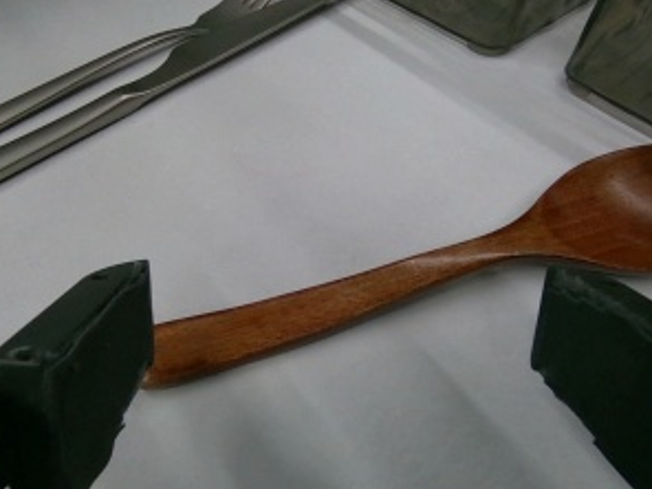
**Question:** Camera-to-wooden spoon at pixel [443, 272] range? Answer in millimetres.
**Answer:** 129 mm

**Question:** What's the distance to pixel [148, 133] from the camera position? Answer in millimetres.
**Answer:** 175 mm

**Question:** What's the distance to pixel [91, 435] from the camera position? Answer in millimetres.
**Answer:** 66 mm

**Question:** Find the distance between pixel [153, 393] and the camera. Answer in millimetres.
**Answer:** 117 mm

